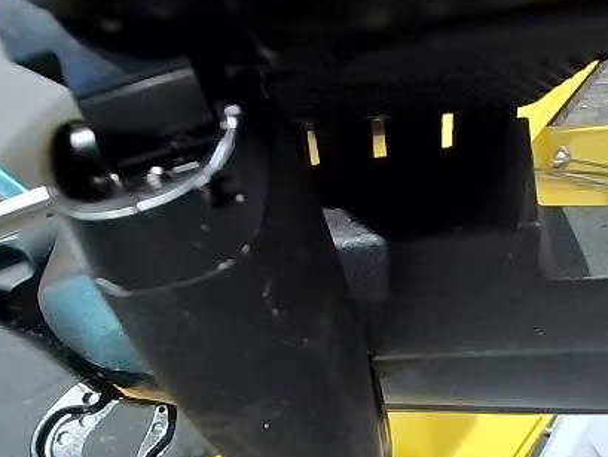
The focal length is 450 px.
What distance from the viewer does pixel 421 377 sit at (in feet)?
0.273

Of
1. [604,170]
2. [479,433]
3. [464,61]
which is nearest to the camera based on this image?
[464,61]

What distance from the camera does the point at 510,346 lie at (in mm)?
77

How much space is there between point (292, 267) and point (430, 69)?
0.030m

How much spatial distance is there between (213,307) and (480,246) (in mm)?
46

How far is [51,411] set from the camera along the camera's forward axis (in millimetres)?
167

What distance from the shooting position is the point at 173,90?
2.16 inches

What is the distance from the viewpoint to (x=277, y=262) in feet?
0.199

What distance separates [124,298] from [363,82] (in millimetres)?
40

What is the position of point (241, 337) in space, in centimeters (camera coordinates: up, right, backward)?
(-1.5, -0.9, -6.3)

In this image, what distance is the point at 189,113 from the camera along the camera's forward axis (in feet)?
0.184

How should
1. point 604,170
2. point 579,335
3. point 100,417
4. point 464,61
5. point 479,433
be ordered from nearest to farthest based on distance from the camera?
1. point 464,61
2. point 579,335
3. point 100,417
4. point 479,433
5. point 604,170

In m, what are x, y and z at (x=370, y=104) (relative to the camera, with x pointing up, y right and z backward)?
(0.017, 0.009, -0.063)

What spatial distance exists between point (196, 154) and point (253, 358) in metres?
0.029

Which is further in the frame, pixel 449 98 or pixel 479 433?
pixel 479 433

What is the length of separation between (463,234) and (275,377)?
40 mm

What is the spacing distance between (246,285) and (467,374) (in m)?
0.049

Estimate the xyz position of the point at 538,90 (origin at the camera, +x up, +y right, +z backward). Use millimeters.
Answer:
(19, 32, -59)

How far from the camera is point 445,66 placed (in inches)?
2.05

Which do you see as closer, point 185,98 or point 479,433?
point 185,98

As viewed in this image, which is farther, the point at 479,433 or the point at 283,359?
the point at 479,433

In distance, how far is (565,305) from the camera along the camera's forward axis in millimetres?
73

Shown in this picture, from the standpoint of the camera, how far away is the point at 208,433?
0.076 metres
